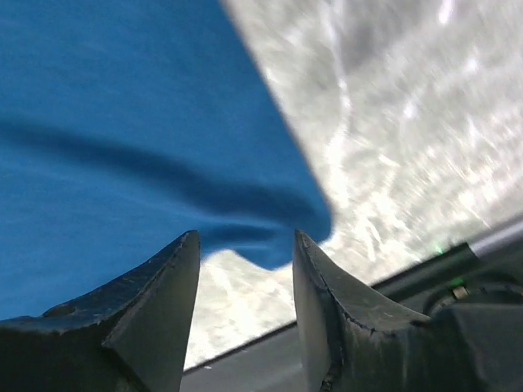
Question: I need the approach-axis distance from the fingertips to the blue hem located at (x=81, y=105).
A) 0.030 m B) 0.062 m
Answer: B

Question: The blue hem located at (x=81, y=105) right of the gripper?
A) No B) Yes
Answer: A

